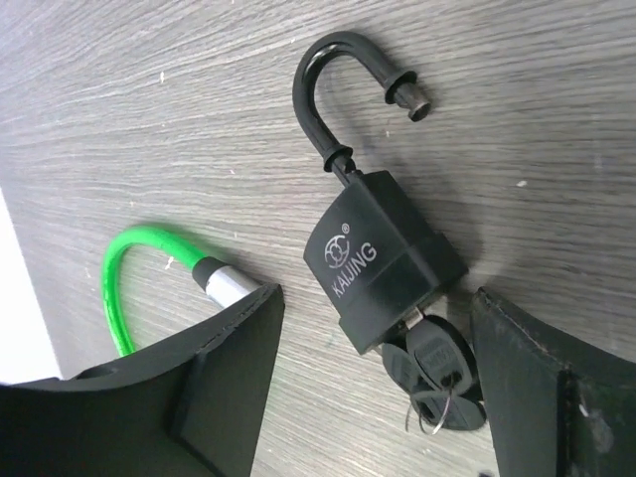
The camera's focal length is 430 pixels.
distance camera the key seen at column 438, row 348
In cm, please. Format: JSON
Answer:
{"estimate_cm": 14.5}
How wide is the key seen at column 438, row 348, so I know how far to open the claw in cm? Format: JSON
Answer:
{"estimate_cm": 2.7}
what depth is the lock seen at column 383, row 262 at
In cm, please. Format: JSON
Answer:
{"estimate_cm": 14.1}
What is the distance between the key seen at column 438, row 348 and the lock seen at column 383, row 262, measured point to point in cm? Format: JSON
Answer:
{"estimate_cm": 3.5}
